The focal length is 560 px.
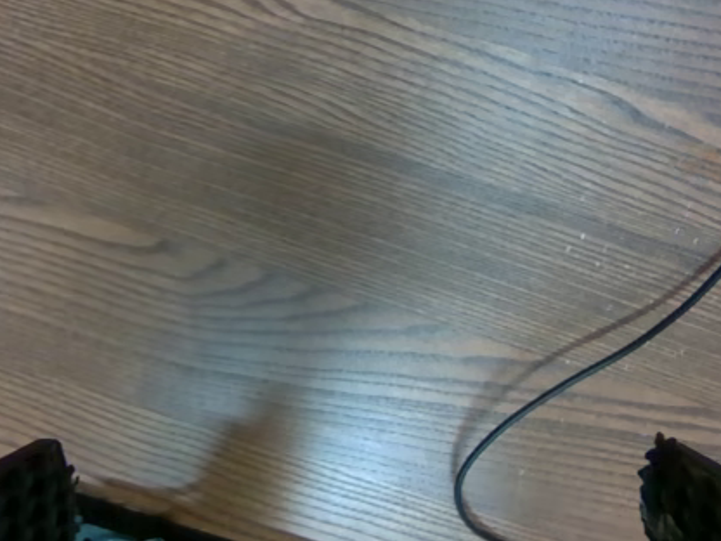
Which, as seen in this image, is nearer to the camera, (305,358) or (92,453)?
(305,358)

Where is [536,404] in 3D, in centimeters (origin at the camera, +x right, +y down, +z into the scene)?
(11.3, 8.7, 36.5)

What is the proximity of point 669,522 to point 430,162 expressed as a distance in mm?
263

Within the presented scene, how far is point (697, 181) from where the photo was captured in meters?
0.326

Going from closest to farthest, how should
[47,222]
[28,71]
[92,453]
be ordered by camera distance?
[28,71], [47,222], [92,453]

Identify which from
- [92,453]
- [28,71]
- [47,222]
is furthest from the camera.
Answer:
[92,453]

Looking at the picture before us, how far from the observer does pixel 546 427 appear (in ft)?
1.211

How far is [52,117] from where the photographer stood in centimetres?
33.3

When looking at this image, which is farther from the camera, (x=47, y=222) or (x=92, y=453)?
(x=92, y=453)

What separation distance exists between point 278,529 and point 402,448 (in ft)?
0.367

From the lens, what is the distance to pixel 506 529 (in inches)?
15.35

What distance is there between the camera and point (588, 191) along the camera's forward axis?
0.331 m

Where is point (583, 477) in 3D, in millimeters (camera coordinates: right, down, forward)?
(148, 138, 377)

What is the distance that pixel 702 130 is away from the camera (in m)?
0.320

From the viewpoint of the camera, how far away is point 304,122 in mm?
328

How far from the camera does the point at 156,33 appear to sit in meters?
0.319

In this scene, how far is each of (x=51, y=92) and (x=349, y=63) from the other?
17.9 centimetres

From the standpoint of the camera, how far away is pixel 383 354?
36.2cm

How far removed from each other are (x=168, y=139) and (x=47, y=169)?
3.17 inches

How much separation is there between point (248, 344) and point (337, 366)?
5.9cm

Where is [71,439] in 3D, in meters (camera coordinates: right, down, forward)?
(-0.204, 0.119, 0.388)

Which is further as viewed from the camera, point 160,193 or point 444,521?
point 444,521

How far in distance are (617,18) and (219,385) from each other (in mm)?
322
